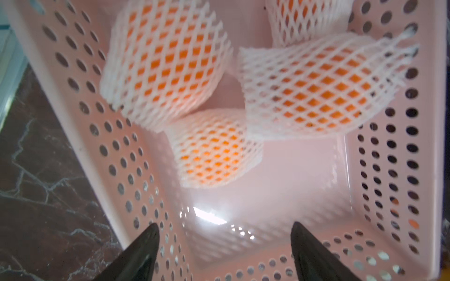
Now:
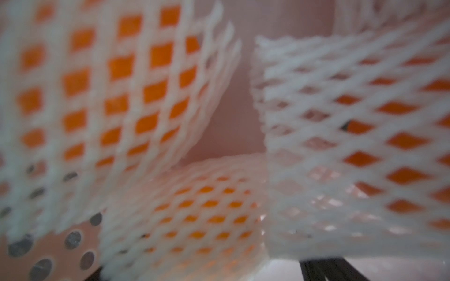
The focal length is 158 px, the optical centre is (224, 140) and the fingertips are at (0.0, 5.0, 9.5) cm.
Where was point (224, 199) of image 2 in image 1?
[227, 126]
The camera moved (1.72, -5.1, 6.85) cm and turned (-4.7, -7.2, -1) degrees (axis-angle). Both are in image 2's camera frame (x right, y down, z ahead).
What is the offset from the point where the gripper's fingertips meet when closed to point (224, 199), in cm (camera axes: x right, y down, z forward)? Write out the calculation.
Same point in image 1: (227, 126)
Lens distortion: small
With the camera's turn undone = (227, 126) rotated by (4.7, 7.2, 1) degrees = (248, 113)
Shift in y = 113 - 199 = -86 px
Pixels from centre = 113 - 140 = -27 px
Depth = (focal length * move down - pixels from centre * move ahead) / shift = (158 * (-5.1) - (-27) * 6.85) / (-86) = (-805.8 - (-184.95)) / (-86) = -620.85 / (-86) = 7.2 cm
Right of the camera ~ 0.0 cm
Down from the camera ~ 2.5 cm
Offset = (right, down, depth) - fingertips = (0.0, 2.5, 7.2) - (0.0, 5.0, 9.5) = (0.0, -2.5, -2.3) cm
Would closing now pinch that exact spot? no
